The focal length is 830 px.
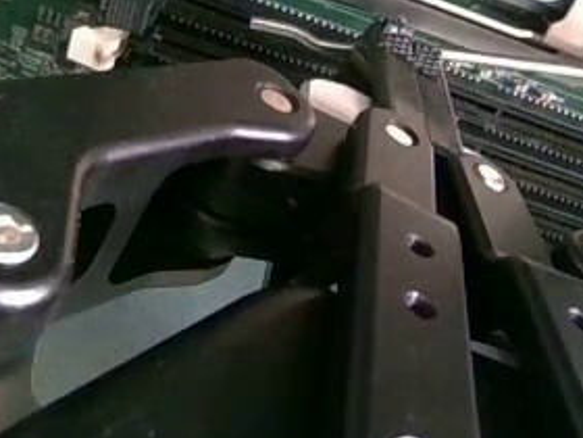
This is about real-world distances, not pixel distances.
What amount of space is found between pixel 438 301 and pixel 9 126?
4.9 cm

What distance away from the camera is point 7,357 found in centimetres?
7.5

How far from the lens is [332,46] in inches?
6.36

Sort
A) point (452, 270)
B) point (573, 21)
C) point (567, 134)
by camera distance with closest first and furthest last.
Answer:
point (452, 270), point (573, 21), point (567, 134)

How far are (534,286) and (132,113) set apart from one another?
52mm

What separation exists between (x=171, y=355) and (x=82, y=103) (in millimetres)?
34

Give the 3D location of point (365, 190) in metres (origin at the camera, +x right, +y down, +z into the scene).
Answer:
(0.009, -0.004, 0.104)

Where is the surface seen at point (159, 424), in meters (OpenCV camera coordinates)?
(-0.011, 0.017, 0.071)

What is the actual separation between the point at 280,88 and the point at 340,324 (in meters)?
0.044

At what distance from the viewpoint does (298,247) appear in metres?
0.119

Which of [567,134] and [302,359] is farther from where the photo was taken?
[567,134]

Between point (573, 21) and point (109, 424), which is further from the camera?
point (573, 21)

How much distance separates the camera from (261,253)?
0.390ft

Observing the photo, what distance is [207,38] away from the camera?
0.535 feet

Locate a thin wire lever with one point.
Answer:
(538, 61)

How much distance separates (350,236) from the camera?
9.8cm

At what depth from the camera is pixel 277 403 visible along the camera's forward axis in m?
0.079

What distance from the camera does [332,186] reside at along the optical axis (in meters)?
0.116
